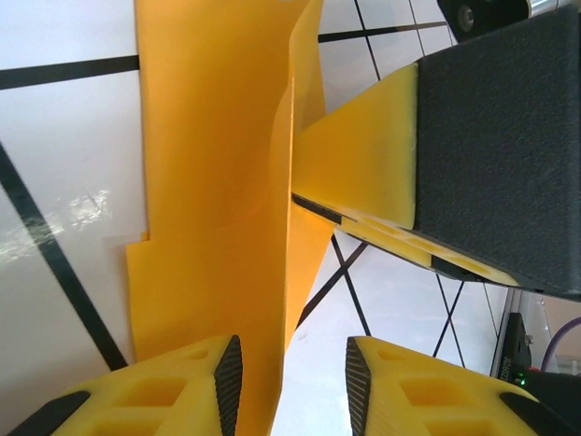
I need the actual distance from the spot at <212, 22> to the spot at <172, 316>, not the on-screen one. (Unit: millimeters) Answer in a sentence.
The distance is about 94 millimeters.
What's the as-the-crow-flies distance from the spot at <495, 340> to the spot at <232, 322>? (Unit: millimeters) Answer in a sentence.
My estimate is 342 millimeters.
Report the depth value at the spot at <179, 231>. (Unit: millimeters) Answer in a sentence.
Its depth is about 106 millimeters.
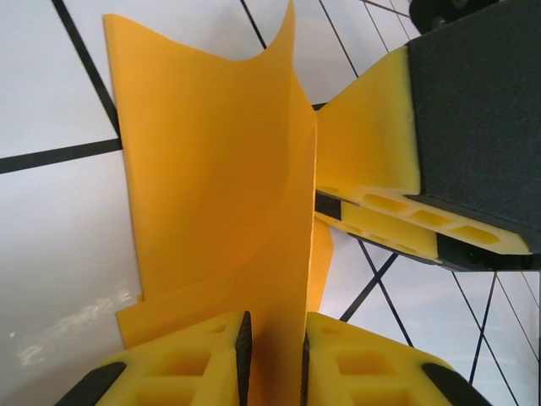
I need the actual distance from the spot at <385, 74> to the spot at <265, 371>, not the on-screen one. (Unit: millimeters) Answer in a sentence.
The distance is about 81 millimeters.
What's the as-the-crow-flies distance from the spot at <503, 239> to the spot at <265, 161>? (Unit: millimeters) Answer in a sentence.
My estimate is 85 millimeters.
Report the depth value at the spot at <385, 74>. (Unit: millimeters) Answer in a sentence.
Its depth is about 78 millimeters.
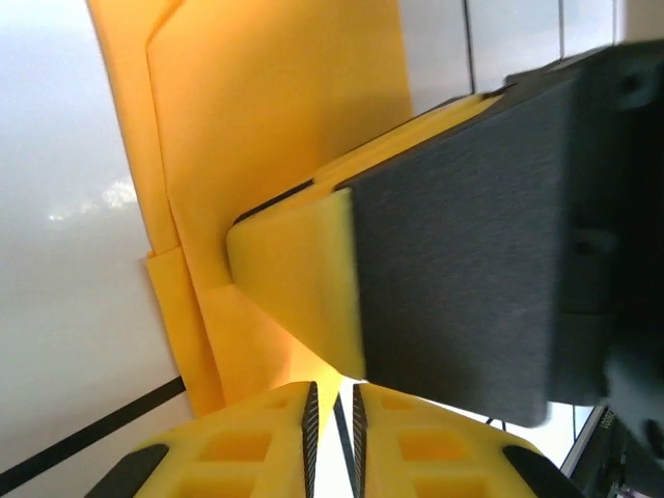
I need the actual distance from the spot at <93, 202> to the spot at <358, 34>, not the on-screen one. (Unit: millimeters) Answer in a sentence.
The distance is about 87 millimeters.
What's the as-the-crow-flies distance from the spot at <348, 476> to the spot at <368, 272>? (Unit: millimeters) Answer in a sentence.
My estimate is 96 millimeters.
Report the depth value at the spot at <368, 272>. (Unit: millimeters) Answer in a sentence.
Its depth is about 65 millimeters.
